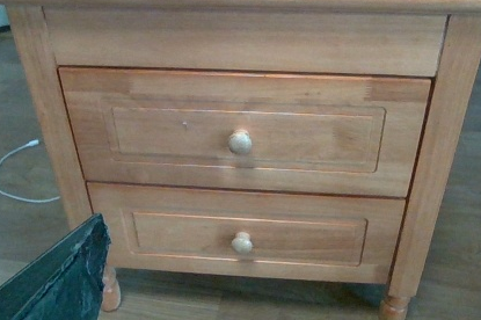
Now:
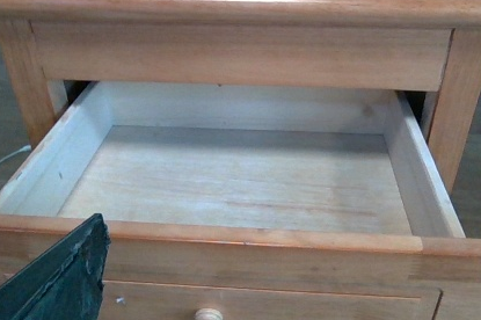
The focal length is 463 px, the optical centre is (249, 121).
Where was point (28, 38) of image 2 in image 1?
[41, 25]
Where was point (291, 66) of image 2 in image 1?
[293, 52]
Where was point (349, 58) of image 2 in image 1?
[349, 44]
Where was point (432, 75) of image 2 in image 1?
[429, 61]
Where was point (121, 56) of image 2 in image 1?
[129, 42]
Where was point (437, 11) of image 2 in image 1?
out of view
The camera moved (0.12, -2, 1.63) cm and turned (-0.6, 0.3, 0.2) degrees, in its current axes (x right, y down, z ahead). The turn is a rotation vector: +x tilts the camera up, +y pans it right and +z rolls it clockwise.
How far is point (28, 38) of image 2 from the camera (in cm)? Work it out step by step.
In image 1: (41, 25)
Lens distortion: small
With the camera's turn undone = (41, 25) rotated by (0.6, -0.3, -0.2) degrees = (37, 20)
Shift in y = 20 - 38 = -18 px
Pixels from centre = 20 - 121 = -101 px
Depth = (focal length · move down - pixels from centre · move ahead) / shift = (463 · (-2) - (-101) · 1.63) / (-18) = (-926 - (-164.63)) / (-18) = -761.37 / (-18) = 42.3 cm
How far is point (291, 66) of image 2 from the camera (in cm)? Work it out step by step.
In image 1: (293, 52)
Lens distortion: small
With the camera's turn undone = (293, 52) rotated by (0.6, -0.3, -0.2) degrees = (290, 47)
Shift in y = 47 - 66 = -19 px
Pixels from centre = 47 - 121 = -74 px
Depth = (focal length · move down - pixels from centre · move ahead) / shift = (463 · (-2) - (-74) · 1.63) / (-19) = (-926 - (-120.62)) / (-19) = -805.38 / (-19) = 42.4 cm
